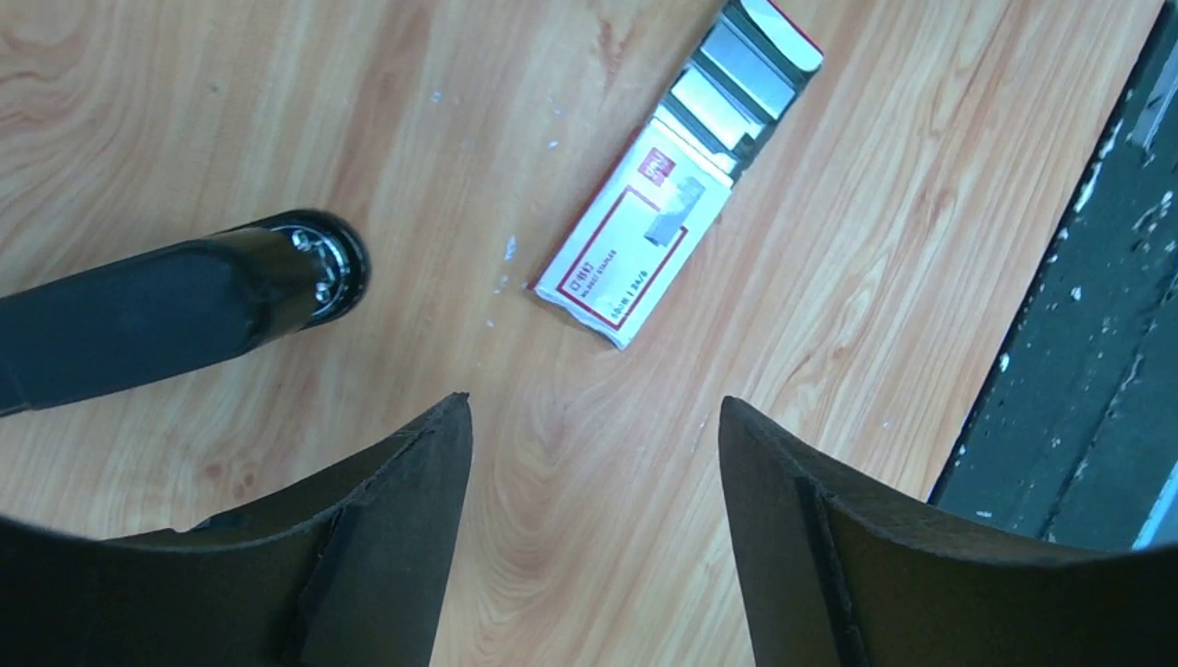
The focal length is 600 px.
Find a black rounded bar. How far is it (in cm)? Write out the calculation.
Position in the image: (181, 313)
Edge pixels: (159, 249), (194, 370)
Apparent span = sqrt((194 - 159)^2 + (370 - 249)^2) = 126 px
Physical span: about 2.7 cm
Distance from the camera = focal length * physical span / apparent span = 600 * 2.7 / 126 = 12.9 cm
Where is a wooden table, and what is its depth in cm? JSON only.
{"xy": [860, 278], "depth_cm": 23.8}
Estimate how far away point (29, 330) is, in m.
0.130
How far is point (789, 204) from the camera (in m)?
0.225
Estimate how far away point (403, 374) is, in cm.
20.8
